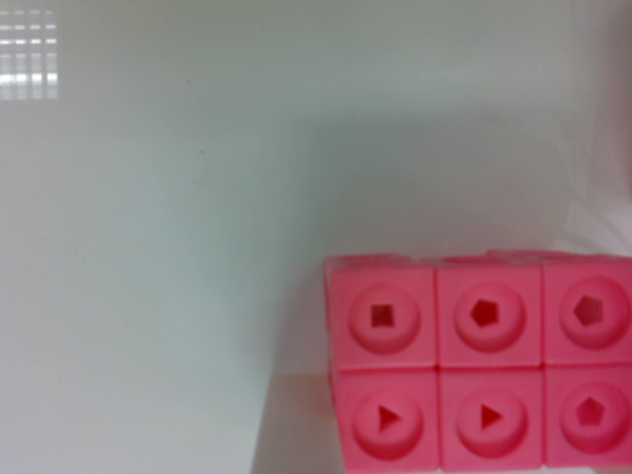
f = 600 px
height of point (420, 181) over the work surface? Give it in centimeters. Its height is 0.0 cm.
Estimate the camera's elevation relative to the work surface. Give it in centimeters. The camera is at 15.0 cm.
